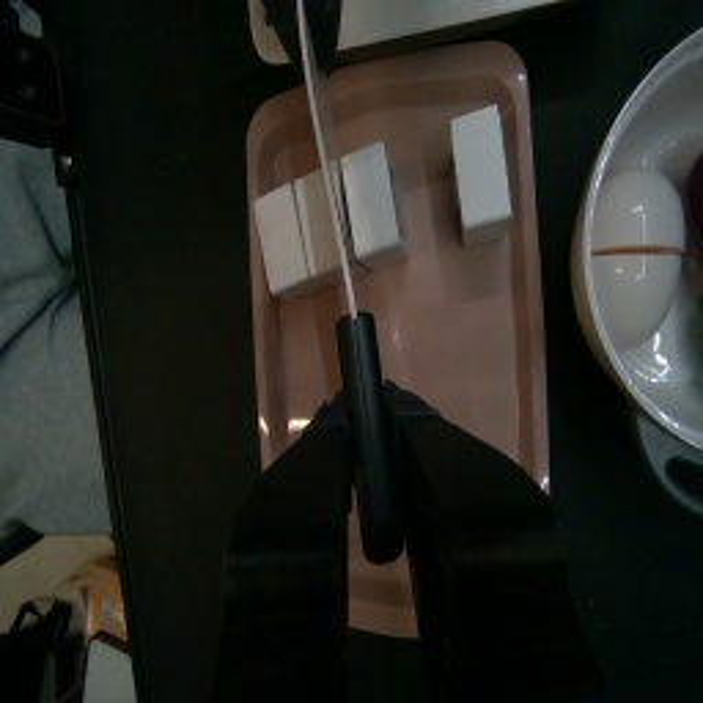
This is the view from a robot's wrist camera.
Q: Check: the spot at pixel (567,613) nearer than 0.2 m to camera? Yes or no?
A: Yes.
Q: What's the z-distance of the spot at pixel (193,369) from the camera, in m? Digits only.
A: 0.269
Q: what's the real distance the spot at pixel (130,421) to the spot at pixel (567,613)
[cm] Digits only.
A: 27.8
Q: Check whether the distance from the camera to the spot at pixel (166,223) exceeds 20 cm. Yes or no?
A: Yes.
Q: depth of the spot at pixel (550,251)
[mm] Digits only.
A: 212
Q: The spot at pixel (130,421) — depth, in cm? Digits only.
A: 28.1
